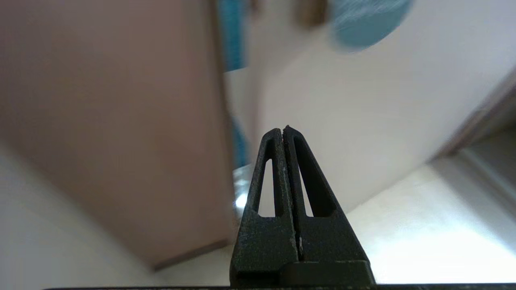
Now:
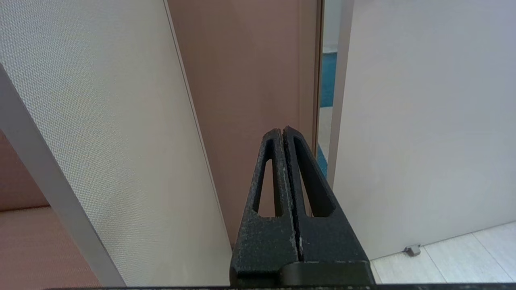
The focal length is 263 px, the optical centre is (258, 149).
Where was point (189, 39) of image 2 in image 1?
[21, 95]
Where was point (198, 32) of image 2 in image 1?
[33, 83]
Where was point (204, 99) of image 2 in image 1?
[79, 157]
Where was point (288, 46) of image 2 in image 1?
[179, 78]
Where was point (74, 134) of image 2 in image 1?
out of view
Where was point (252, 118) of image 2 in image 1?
[152, 160]
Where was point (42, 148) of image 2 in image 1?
out of view
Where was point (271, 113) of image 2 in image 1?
[174, 150]
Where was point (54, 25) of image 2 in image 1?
out of view
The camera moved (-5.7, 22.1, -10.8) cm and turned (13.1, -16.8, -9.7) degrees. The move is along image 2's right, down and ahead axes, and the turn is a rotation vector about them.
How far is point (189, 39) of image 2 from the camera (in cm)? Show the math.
Same point in image 1: (21, 95)
Lens distortion: small
With the camera's turn undone = (21, 95) rotated by (-13.1, 16.8, 9.7) degrees = (143, 134)
Parallax in y = 134 - 39 = 95 px
Pixels from centre = 134 - 149 = -15 px
Depth = (focal length · move down - pixels from centre · move ahead) / parallax = (263 · 22.1 - (-15) · (-10.8)) / 95 = (5812.3 - 162) / 95 = 5650.3 / 95 = 59.5 cm
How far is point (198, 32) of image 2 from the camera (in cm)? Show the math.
Same point in image 1: (33, 83)
Lens distortion: small
With the camera's turn undone = (33, 83) rotated by (-13.1, 16.8, 9.7) degrees = (154, 126)
Parallax in y = 126 - 32 = 94 px
Pixels from centre = 126 - 149 = -23 px
Depth = (focal length · move down - pixels from centre · move ahead) / parallax = (263 · 22.1 - (-23) · (-10.8)) / 94 = (5812.3 - 248.4) / 94 = 5563.9 / 94 = 59.2 cm
